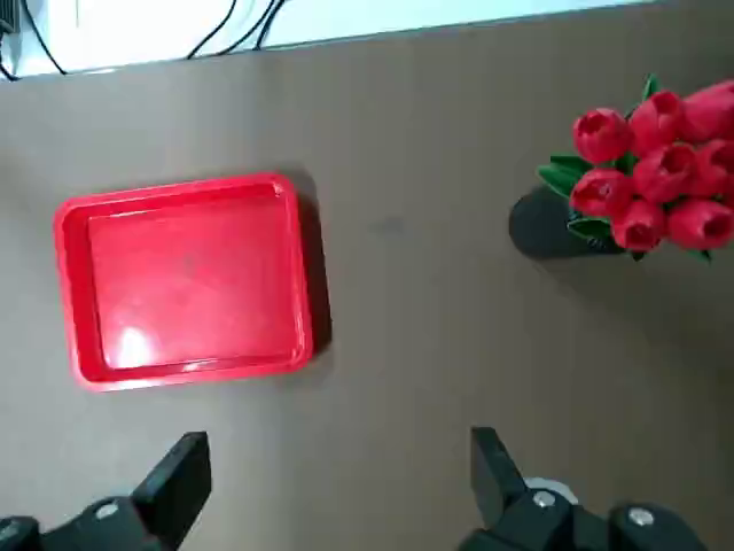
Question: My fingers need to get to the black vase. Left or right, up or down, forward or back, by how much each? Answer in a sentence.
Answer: Shift 19.6 centimetres to the right, 8.1 centimetres up and 34.6 centimetres forward.

